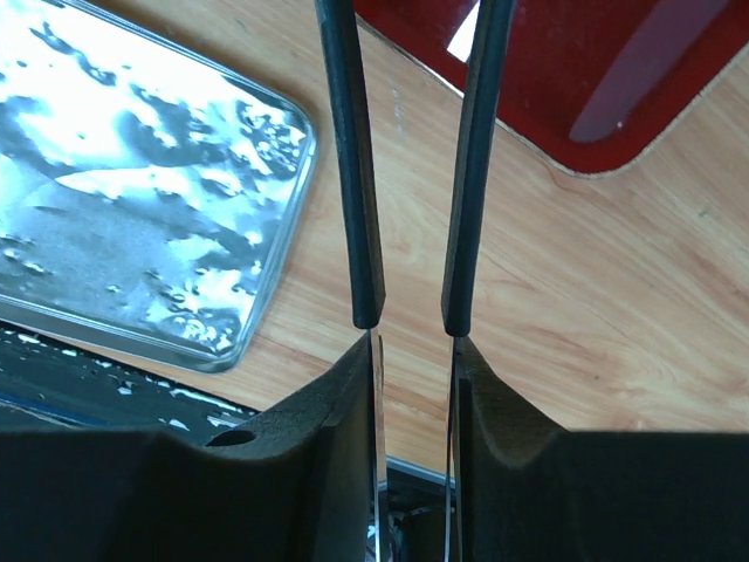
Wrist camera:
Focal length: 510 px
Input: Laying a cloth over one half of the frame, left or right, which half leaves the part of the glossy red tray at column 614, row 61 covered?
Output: right
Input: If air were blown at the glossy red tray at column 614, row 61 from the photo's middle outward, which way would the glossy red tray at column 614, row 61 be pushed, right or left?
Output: right
